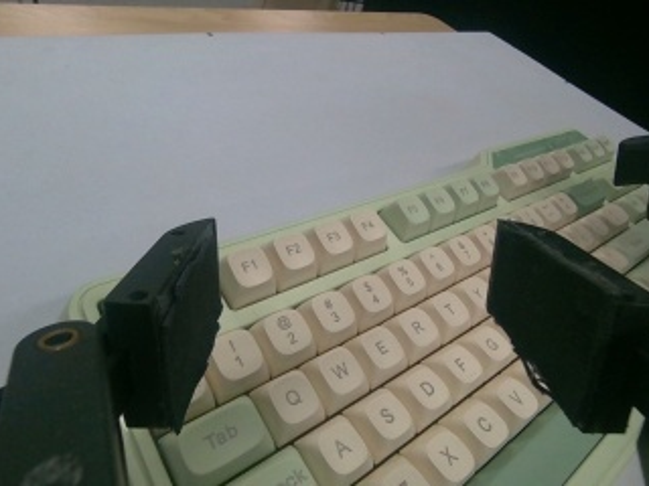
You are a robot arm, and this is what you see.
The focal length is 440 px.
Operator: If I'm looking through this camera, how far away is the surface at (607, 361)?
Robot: I'd say 7.0 centimetres.
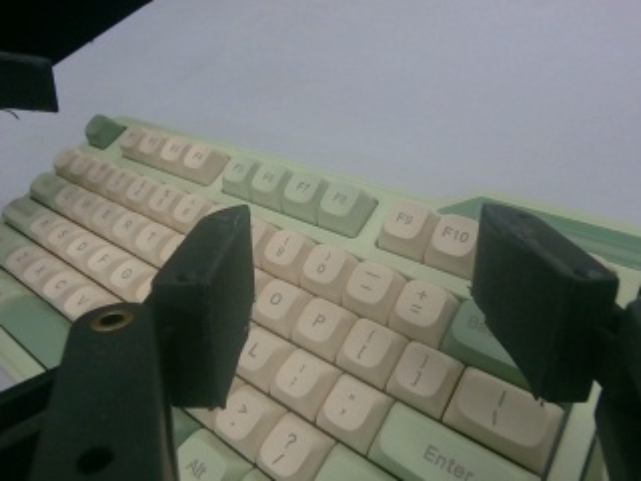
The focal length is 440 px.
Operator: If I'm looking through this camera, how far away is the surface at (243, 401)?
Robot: I'd say 13.7 centimetres.
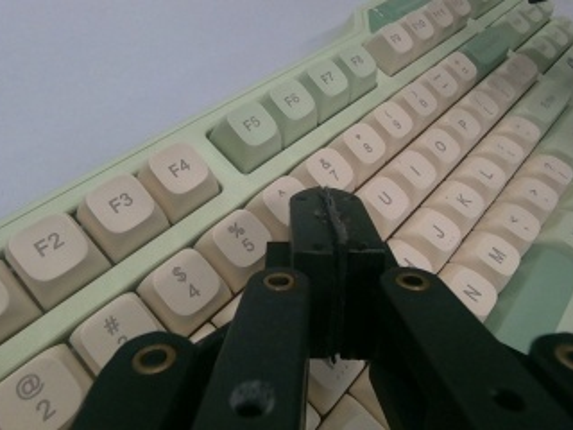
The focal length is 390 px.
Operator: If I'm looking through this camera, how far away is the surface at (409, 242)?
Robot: I'd say 12.2 centimetres.
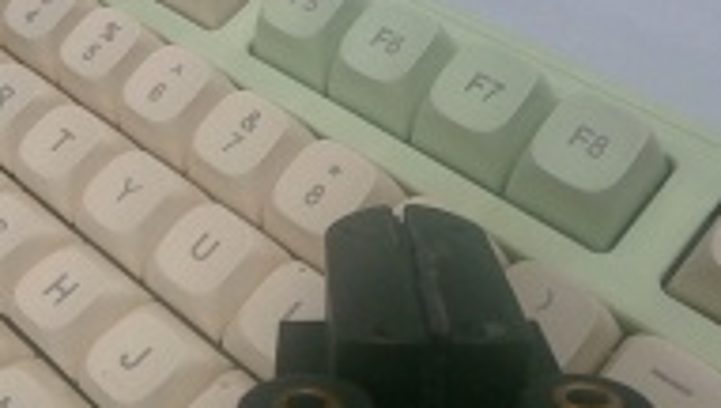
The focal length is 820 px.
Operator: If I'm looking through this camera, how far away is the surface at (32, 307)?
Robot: I'd say 12.5 centimetres.
